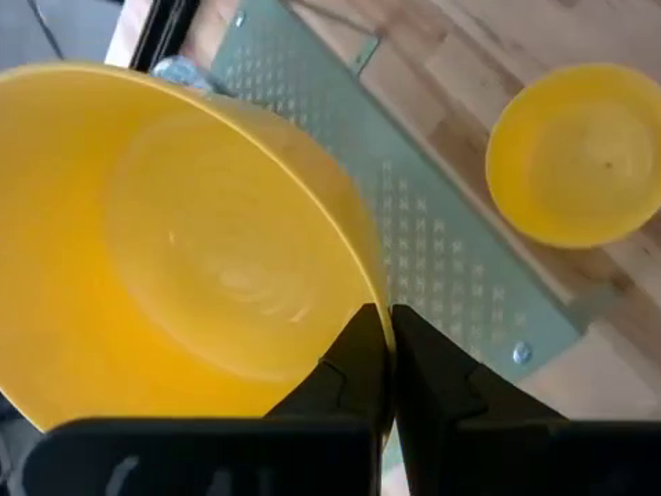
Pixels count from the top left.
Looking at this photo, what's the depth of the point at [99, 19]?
2803 mm.
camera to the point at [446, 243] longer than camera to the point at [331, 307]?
Yes.
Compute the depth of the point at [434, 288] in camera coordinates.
252 mm.
